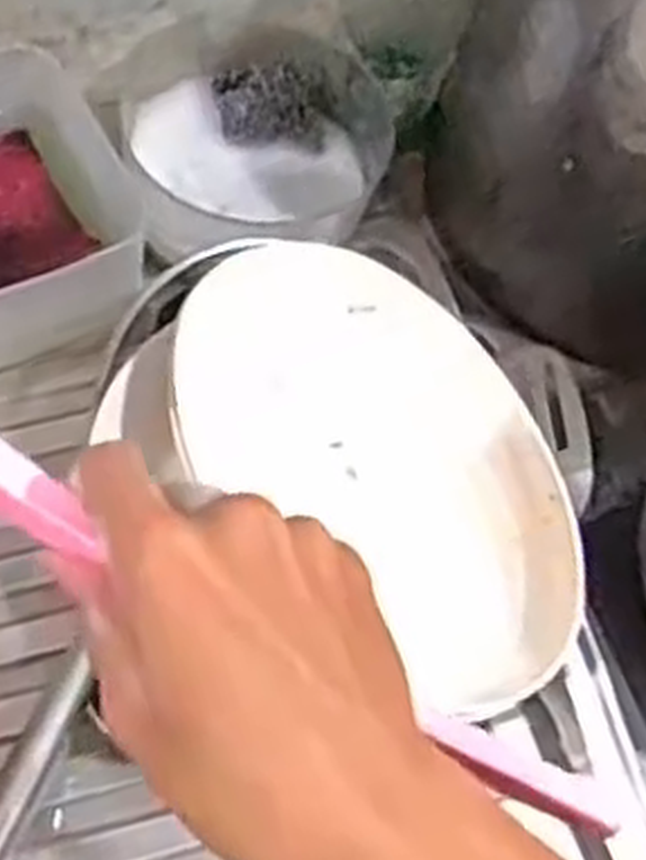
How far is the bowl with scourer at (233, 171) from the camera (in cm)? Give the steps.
Opposite edges: (122, 137), (395, 137)
Physical span ≈ 15.7 cm
Span in the image = 395 − 122 = 273 px
Focal length ≈ 1280 px
Distance = focal length × physical span ÷ span in the image = 1280 × 15.7 ÷ 273 = 73.6 cm
